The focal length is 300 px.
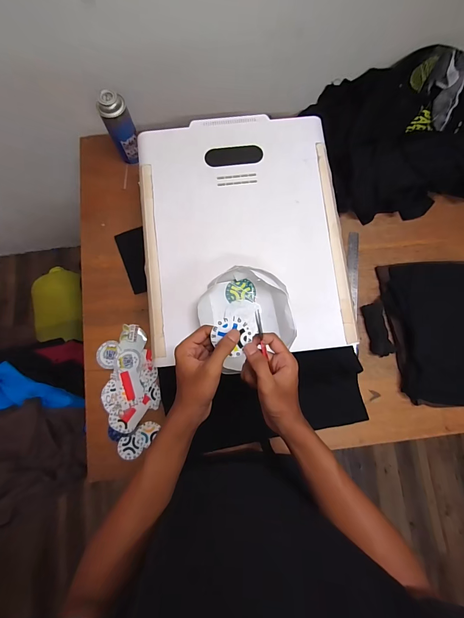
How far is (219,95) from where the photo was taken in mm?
806

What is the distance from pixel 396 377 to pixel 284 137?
608 mm

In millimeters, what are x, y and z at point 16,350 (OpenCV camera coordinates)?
(-612, 119, 846)

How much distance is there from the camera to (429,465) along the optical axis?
1414mm

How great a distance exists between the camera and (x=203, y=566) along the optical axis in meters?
0.363

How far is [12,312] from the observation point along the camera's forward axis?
155.1 centimetres

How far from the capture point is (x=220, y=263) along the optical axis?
0.606 m

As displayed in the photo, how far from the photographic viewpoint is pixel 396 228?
31.15 inches

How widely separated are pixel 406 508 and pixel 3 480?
5.256 ft

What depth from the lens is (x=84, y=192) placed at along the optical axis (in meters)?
0.796

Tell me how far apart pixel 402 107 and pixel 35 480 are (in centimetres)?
125.5

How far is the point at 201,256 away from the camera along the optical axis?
1.982 feet

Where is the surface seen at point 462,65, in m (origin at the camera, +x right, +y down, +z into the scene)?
(0.530, -0.561, 0.687)

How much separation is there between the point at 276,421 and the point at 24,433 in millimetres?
682

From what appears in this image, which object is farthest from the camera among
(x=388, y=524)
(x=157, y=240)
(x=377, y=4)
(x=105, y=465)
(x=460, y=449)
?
(x=460, y=449)

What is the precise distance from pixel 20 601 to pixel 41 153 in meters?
2.038

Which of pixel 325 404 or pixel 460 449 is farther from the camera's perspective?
pixel 460 449

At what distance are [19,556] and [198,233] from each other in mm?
1676

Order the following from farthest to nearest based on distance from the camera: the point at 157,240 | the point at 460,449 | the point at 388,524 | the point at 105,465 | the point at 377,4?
the point at 460,449 > the point at 377,4 > the point at 105,465 > the point at 157,240 > the point at 388,524

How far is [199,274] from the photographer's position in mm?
598

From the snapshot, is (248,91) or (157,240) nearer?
(157,240)

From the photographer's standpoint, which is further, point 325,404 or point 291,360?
point 325,404

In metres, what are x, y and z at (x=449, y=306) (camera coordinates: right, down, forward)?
(0.558, -0.007, 0.766)
